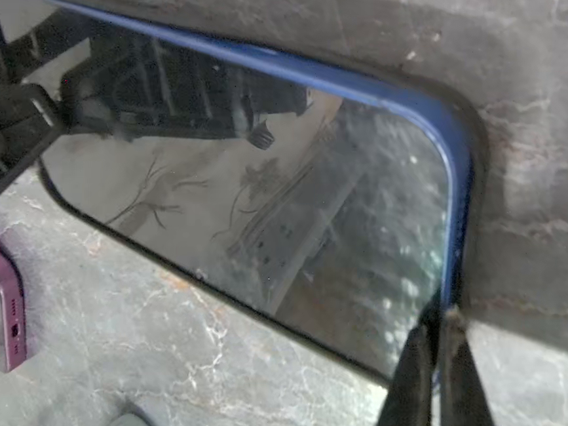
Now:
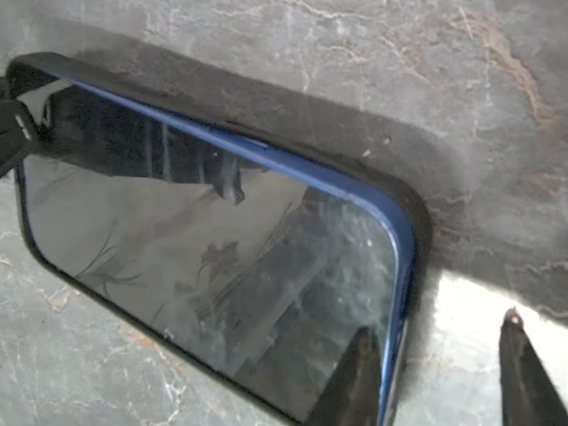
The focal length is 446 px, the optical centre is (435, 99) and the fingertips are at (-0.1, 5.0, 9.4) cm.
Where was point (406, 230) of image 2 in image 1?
[459, 144]
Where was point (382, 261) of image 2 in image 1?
[431, 181]
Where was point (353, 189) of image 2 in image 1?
[387, 95]
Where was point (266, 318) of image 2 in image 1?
[302, 252]
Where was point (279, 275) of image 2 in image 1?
[309, 205]
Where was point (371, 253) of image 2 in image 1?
[417, 172]
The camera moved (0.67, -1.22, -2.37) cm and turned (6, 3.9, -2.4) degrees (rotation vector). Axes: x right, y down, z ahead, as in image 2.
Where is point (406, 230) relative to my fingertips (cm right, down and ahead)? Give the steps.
In image 1: (459, 144)
Lens distortion: small, but non-square pixels can throw off triangulation
Depth by eye: about 10.0 cm
Right of the camera: about -0.7 cm
Down from the camera: about 2.7 cm
Offset = (right, down, depth) - fingertips = (-0.7, 2.7, 10.0) - (-0.1, 5.0, 9.4) = (-0.6, -2.3, 0.6) cm
Is that point where the fingertips would close? no
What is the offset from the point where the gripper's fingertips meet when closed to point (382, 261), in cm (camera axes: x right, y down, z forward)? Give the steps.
In image 1: (431, 181)
Lens distortion: small, but non-square pixels can throw off triangulation
Depth by eye: about 10.1 cm
Right of the camera: about -1.2 cm
Down from the camera: about 3.5 cm
Offset = (right, down, depth) - fingertips = (-1.2, 3.5, 10.1) - (-0.1, 5.0, 9.4) = (-1.1, -1.5, 0.7) cm
Is that point where the fingertips would close? maybe
